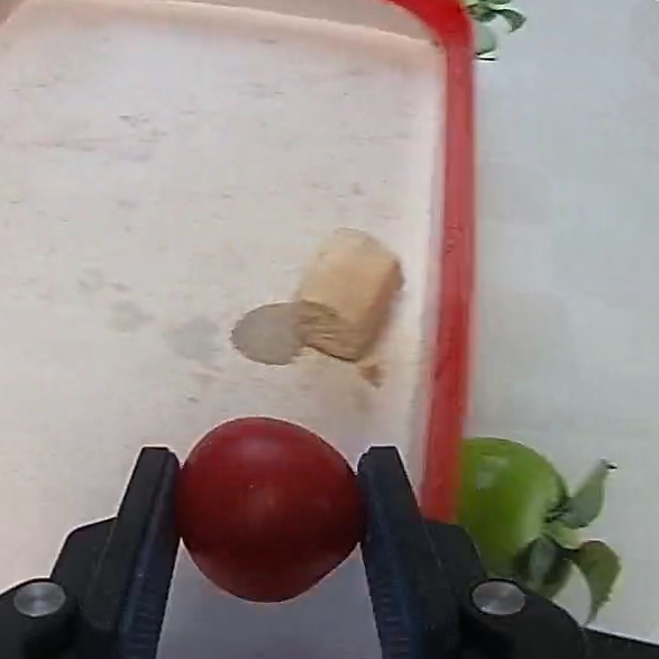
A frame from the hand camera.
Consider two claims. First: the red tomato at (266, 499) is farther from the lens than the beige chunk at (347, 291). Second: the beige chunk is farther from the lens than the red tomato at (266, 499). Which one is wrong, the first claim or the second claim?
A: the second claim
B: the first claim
B: the first claim
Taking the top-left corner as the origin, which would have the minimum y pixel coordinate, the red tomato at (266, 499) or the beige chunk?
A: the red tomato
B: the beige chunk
B: the beige chunk
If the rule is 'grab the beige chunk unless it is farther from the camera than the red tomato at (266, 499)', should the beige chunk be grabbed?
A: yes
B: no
B: no
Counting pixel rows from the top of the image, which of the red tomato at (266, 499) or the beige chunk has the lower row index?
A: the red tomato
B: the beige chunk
B: the beige chunk
